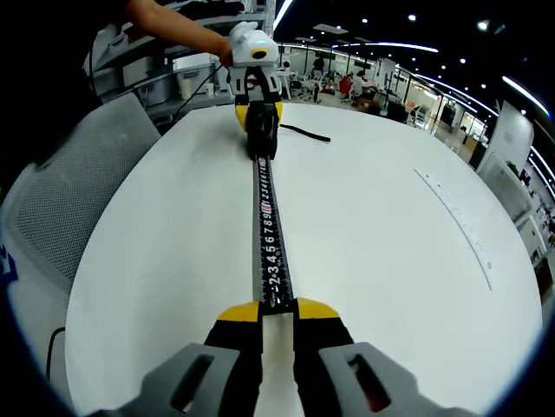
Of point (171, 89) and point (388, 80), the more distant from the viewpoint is point (388, 80).
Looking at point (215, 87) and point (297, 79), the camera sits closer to point (215, 87).
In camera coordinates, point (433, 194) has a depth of 0.260 metres.
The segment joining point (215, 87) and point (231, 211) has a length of 1.285 metres.
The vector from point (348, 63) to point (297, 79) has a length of 2.184 metres.
